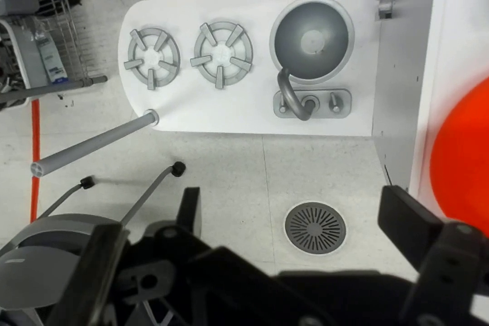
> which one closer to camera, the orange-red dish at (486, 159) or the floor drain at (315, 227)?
the orange-red dish
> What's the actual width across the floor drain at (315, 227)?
23.2 cm
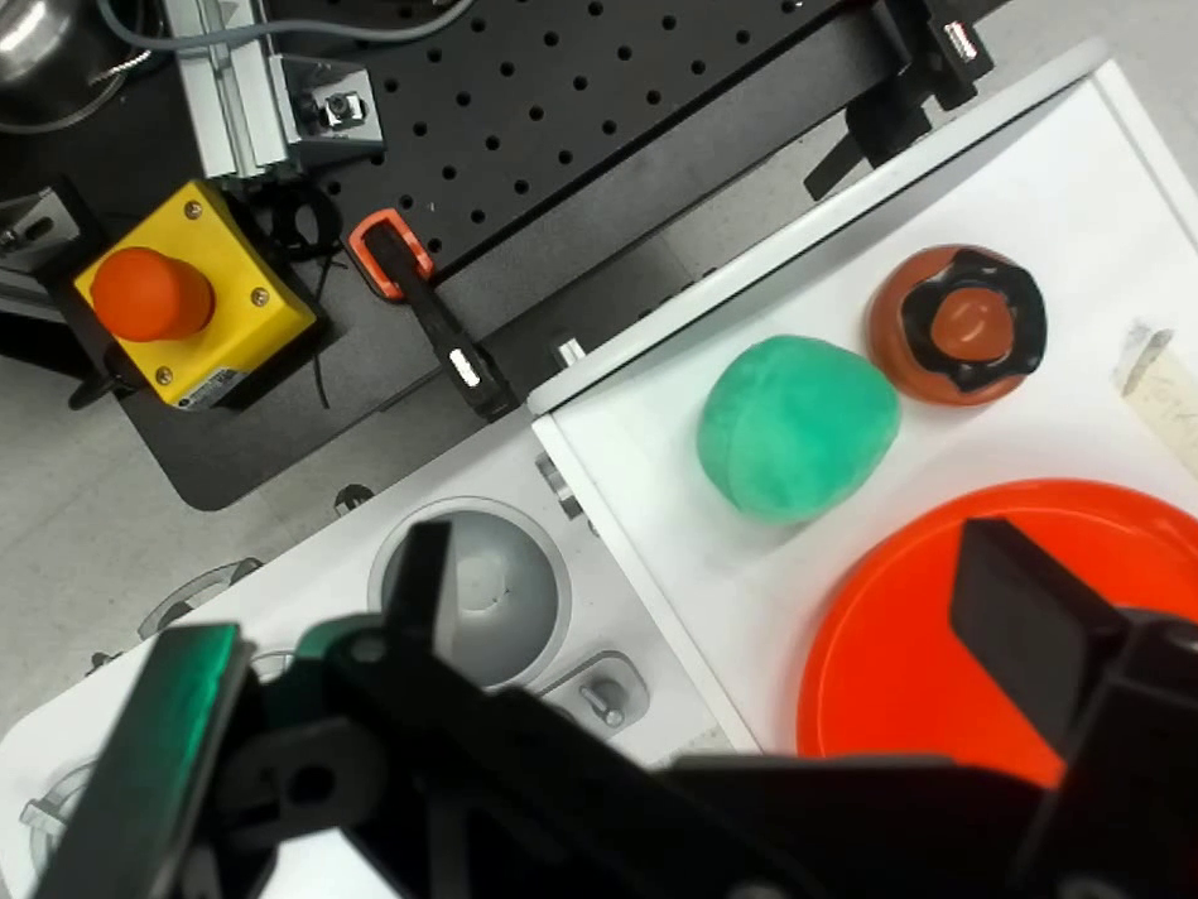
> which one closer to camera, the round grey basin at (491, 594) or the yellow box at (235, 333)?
the yellow box
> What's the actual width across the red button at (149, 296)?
4.1 cm
